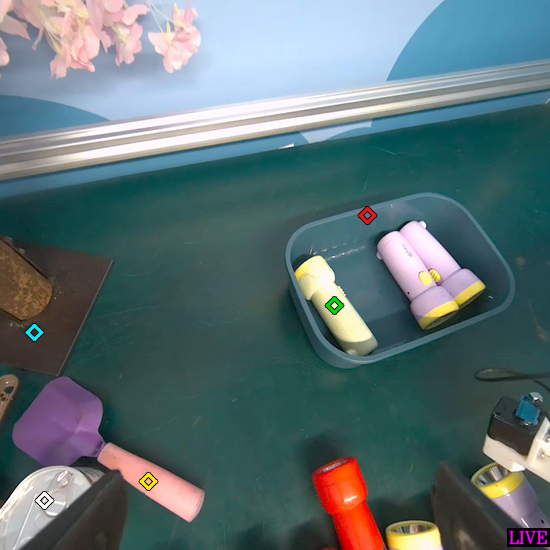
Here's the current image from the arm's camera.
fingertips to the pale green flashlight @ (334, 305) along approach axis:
0.233 m
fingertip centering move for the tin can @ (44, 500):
left 0.179 m / down 0.150 m
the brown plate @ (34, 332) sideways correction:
left 0.269 m
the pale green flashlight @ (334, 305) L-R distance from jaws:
right 0.062 m
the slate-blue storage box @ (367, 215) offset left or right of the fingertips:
right 0.109 m
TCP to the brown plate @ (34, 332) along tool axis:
0.223 m
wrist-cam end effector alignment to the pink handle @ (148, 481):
left 0.114 m / down 0.172 m
